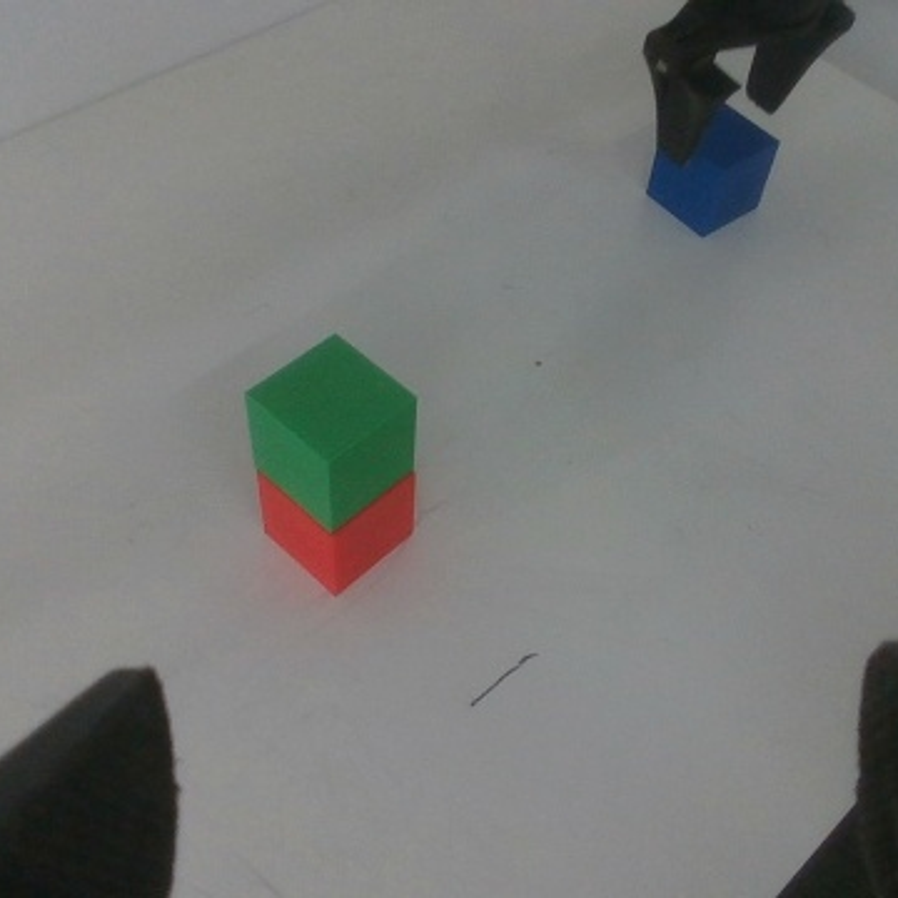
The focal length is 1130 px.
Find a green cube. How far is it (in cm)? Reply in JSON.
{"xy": [330, 412], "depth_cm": 45.6}
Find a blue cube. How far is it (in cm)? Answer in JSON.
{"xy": [707, 188], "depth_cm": 66.7}
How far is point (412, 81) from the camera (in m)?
0.781
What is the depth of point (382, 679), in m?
0.502
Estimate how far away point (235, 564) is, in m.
0.536
